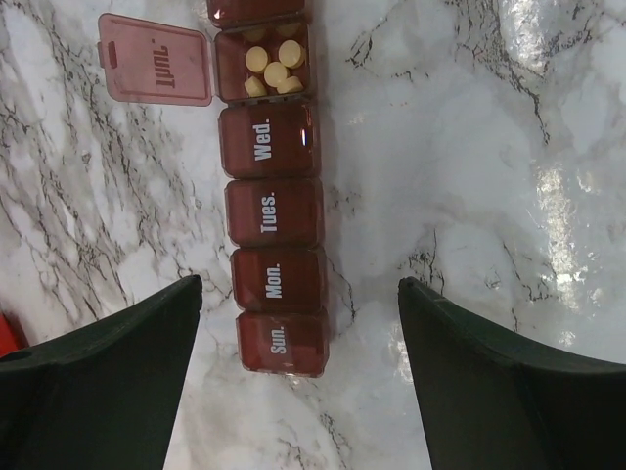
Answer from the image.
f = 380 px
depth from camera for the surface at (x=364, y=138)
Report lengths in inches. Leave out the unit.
6.3
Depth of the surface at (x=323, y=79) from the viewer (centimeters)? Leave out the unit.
16.0
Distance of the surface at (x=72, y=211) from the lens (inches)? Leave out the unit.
8.3
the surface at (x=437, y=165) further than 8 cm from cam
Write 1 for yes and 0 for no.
1
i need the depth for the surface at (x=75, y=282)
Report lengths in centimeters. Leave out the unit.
22.0
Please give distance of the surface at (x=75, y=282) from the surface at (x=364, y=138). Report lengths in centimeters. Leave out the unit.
18.3
